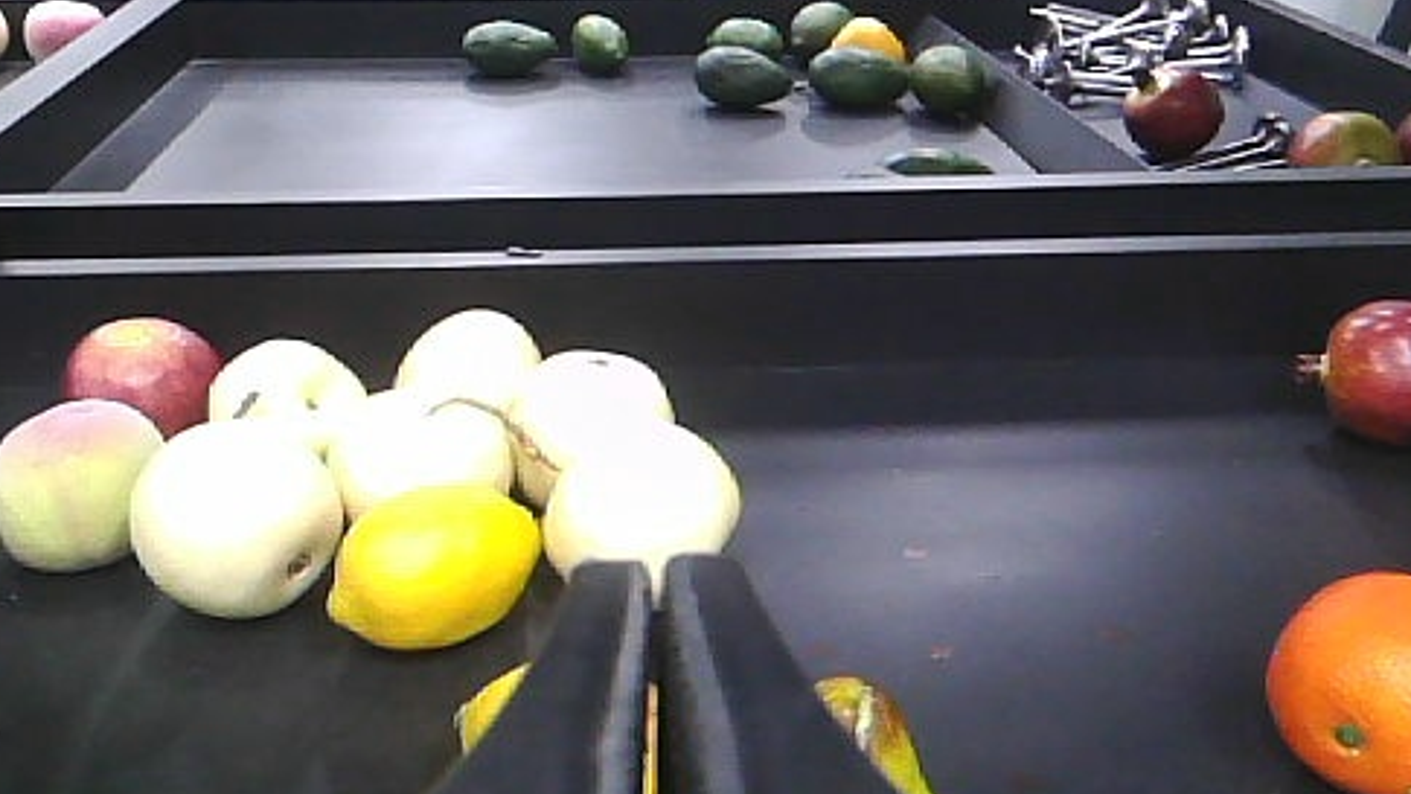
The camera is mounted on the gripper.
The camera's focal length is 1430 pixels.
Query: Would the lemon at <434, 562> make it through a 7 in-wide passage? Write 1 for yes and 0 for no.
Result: 1
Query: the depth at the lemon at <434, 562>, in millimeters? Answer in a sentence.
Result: Along the camera's viewing axis, the lemon at <434, 562> is 577 mm out.
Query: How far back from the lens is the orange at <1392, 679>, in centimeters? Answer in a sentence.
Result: From the viewpoint of this photo, the orange at <1392, 679> is 48.5 cm away.
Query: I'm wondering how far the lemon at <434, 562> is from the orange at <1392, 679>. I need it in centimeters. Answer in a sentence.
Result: Going straight from the orange at <1392, 679> to the lemon at <434, 562> covers 34.7 cm.
